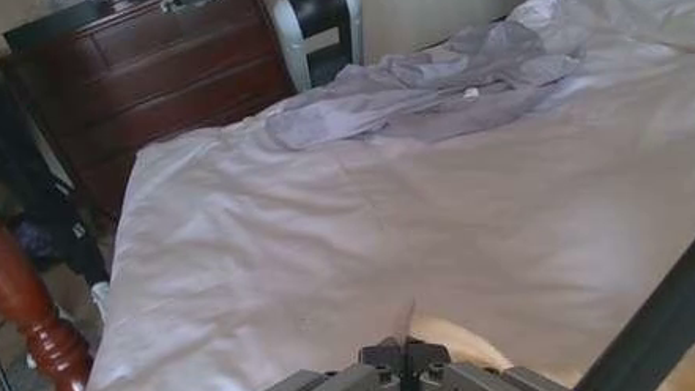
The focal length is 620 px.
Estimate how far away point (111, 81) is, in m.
2.785
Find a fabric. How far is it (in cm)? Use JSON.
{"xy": [490, 74], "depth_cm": 111.9}
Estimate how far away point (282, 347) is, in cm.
67.1
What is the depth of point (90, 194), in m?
2.947
